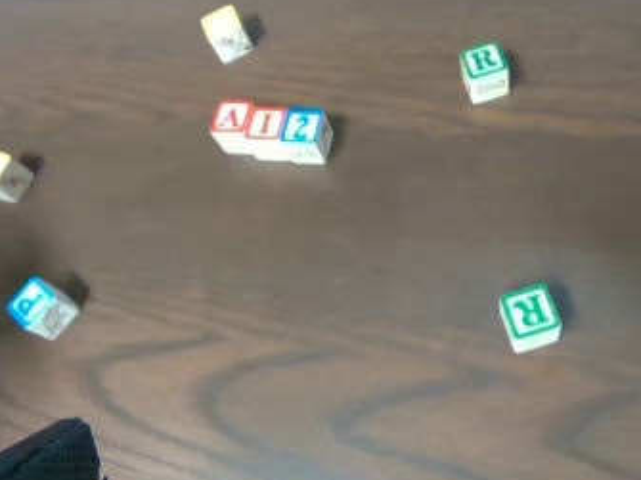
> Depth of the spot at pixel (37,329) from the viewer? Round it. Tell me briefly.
The estimated depth of the spot at pixel (37,329) from the camera is 0.47 m.
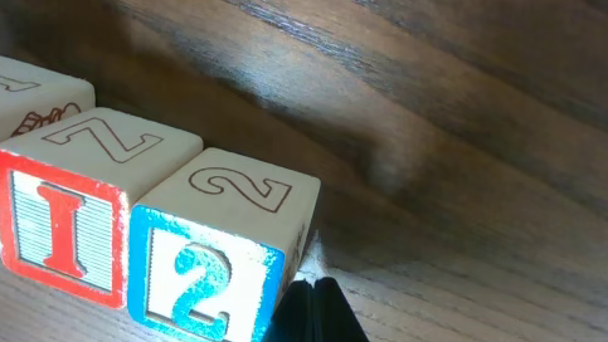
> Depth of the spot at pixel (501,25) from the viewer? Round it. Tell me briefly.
The estimated depth of the spot at pixel (501,25) from the camera is 0.07 m.
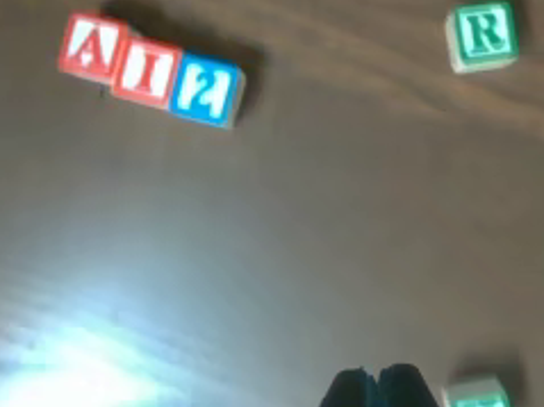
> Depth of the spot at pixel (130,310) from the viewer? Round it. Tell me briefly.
The estimated depth of the spot at pixel (130,310) from the camera is 0.42 m.
